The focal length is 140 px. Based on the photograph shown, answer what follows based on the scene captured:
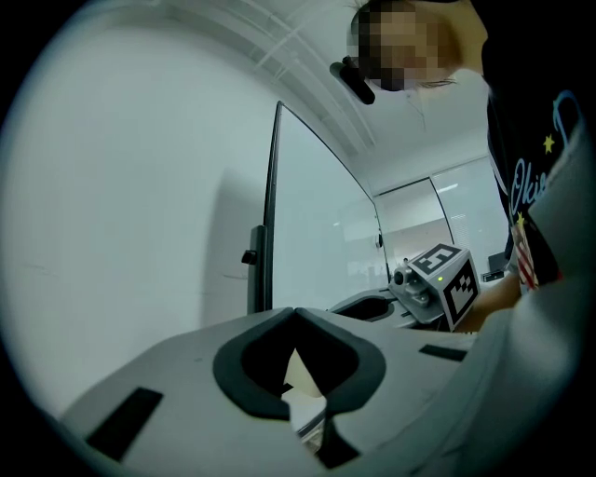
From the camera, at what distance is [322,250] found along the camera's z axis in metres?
0.40

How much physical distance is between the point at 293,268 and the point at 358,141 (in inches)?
104.63

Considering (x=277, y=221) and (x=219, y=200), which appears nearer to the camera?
(x=277, y=221)

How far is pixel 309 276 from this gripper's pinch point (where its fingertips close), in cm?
22.2

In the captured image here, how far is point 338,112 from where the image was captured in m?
1.57

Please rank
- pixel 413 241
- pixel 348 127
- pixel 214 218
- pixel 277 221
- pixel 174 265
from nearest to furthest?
pixel 277 221 < pixel 174 265 < pixel 214 218 < pixel 348 127 < pixel 413 241

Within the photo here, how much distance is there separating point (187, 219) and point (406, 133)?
3240mm

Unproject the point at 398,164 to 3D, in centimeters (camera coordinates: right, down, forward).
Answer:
(166.2, -123.6, 191.0)

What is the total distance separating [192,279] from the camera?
38.0cm

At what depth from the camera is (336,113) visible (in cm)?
159.1

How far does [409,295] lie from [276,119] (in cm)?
57.5

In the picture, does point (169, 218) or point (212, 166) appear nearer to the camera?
point (169, 218)

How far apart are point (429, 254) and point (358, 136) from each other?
103.35 inches

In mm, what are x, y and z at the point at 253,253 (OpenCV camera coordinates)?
(-75, 26, 225)

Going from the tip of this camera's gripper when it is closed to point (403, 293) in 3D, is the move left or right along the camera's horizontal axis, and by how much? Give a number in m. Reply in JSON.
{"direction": "right", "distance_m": 0.127}

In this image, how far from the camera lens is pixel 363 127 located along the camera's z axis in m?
1.93

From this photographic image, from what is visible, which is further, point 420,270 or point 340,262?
point 340,262

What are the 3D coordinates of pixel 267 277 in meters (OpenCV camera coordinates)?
(-0.054, 0.068, 0.233)

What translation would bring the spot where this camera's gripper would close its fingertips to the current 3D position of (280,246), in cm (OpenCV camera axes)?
(-4.5, -3.6, 17.3)

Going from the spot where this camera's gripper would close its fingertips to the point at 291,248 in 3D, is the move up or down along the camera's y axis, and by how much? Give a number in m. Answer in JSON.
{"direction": "up", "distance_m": 0.031}

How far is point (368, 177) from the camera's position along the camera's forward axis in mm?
2243

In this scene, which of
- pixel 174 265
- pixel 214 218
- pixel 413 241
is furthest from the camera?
pixel 413 241

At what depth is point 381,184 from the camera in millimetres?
2080

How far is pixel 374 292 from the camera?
0.19 meters

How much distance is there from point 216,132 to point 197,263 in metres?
0.62

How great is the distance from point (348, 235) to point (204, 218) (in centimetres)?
56.7

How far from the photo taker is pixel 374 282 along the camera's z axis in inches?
28.22
